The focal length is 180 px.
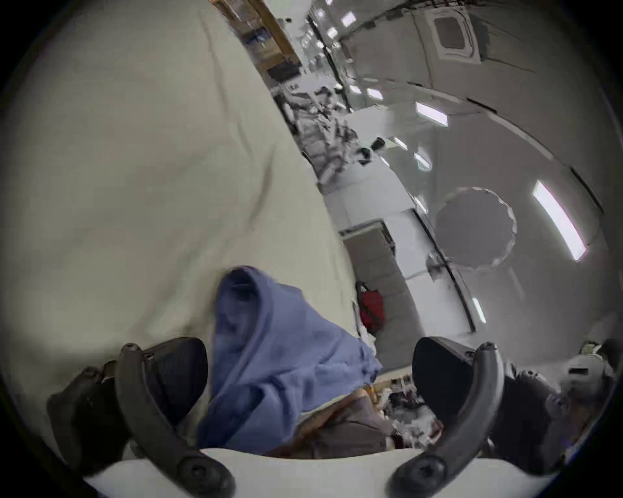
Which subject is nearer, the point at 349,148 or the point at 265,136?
the point at 265,136

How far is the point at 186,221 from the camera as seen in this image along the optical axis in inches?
4.10

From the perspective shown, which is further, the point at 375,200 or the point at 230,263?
the point at 375,200

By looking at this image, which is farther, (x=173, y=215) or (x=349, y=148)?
(x=349, y=148)

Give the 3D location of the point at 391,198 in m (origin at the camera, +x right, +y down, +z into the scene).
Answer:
(1.436, -0.914, 3.043)

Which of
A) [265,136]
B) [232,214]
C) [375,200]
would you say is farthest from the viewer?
[375,200]

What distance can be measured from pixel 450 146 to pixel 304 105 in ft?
17.354

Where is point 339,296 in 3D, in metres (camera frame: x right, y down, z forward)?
(0.094, 0.155, 0.597)

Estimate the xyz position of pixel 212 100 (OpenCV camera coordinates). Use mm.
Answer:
(-131, -197, 167)

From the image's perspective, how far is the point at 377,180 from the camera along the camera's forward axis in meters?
3.316

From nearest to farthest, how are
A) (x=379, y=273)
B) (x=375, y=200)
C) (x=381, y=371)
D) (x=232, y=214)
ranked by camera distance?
(x=232, y=214), (x=381, y=371), (x=379, y=273), (x=375, y=200)

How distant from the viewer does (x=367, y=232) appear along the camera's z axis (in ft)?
5.038

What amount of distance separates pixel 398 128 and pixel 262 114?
6.574 m

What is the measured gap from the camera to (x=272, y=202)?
0.281 meters

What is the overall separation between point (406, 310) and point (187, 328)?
1.205 m

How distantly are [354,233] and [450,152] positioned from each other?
21.204 feet

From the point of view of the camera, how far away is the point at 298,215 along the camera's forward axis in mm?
416

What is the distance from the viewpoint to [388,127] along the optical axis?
4.893 metres

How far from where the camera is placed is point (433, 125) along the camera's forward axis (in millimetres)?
4643

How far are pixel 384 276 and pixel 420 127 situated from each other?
657.3 centimetres

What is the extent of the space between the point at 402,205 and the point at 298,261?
10.364ft

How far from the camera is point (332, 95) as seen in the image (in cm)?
270.3

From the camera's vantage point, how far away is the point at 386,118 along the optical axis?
4.678 meters
